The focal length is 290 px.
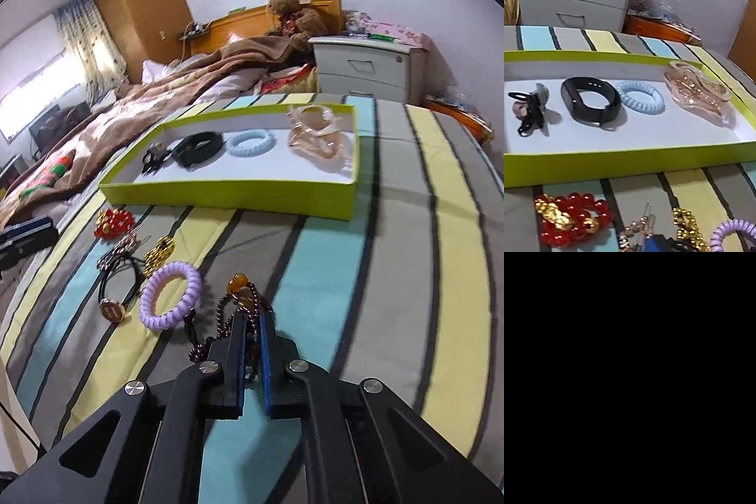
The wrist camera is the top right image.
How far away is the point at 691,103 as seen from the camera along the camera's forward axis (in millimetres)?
332

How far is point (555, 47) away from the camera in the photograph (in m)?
0.387

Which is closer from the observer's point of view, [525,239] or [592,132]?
[525,239]

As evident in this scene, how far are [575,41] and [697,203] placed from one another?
0.299 metres

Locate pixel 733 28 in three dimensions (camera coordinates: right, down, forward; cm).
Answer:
(59.3, -53.9, 147.9)

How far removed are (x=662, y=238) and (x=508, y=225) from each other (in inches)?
4.22

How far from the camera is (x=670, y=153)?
0.229 metres

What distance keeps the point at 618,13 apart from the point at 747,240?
94.0 centimetres

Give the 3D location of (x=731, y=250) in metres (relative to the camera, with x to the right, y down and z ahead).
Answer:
(0.085, 0.093, 0.205)

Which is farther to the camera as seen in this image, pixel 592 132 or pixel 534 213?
pixel 592 132

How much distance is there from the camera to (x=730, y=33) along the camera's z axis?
4.911 feet

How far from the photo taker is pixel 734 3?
1398 mm

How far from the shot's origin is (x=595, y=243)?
17.6 centimetres

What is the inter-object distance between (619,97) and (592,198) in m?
0.118

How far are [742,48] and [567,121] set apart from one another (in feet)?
4.447

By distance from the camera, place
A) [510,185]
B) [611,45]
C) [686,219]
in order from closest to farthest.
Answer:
[510,185], [686,219], [611,45]

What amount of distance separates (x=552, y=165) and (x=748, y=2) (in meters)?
1.535

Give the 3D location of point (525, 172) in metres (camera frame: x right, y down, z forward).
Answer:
(-0.069, 0.031, 0.181)

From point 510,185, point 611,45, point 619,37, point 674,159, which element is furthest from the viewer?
point 619,37

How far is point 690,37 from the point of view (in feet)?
4.302

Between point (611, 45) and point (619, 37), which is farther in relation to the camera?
point (619, 37)

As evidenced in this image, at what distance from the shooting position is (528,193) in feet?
0.621

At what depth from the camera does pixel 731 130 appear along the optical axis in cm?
34.3
